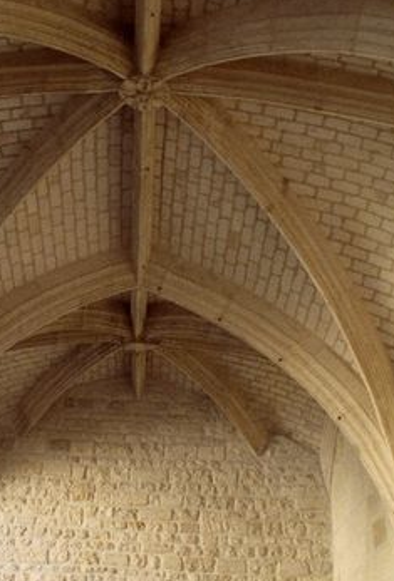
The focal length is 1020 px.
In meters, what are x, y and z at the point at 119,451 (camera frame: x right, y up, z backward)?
(-0.73, -1.52, -9.62)

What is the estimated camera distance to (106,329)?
896 cm

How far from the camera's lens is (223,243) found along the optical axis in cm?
751

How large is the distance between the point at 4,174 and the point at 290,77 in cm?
201

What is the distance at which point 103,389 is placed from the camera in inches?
390

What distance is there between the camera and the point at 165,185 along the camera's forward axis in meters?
7.20

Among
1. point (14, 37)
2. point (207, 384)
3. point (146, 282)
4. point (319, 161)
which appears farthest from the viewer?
point (207, 384)

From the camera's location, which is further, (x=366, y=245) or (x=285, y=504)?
(x=285, y=504)

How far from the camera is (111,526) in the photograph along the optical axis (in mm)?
9257

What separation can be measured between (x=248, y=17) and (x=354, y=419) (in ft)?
9.87

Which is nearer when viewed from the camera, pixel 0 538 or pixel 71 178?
pixel 71 178

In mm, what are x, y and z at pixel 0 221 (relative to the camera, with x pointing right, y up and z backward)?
(-1298, 456, -6702)

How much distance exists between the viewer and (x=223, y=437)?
9.76 m

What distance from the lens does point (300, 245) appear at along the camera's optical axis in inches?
263

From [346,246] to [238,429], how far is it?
3.34 metres

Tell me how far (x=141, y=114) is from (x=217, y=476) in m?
4.34

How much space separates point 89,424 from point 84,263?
236cm

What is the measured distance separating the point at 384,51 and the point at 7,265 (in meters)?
3.52

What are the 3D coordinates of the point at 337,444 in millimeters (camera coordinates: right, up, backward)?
(1246, -1372, -9187)

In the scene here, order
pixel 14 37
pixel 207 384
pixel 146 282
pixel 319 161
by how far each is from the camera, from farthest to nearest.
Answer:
pixel 207 384, pixel 146 282, pixel 319 161, pixel 14 37

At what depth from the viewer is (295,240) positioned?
262 inches

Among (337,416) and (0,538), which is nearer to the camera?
(337,416)

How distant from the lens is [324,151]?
6.35 meters
